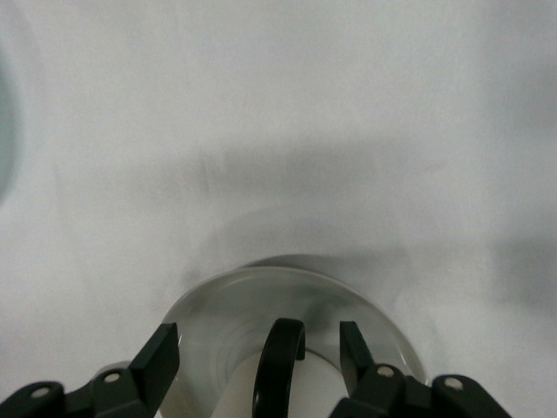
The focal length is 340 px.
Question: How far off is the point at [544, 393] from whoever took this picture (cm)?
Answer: It's about 19.3 cm away.

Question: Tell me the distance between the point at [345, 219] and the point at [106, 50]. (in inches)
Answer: About 7.1 in apart.

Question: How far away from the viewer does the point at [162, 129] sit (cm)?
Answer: It's roughly 21.0 cm from the lens.

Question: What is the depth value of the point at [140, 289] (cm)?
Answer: Estimated at 24.2 cm.

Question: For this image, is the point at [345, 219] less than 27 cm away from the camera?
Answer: yes

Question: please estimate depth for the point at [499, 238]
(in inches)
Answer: It's 7.1 in away.

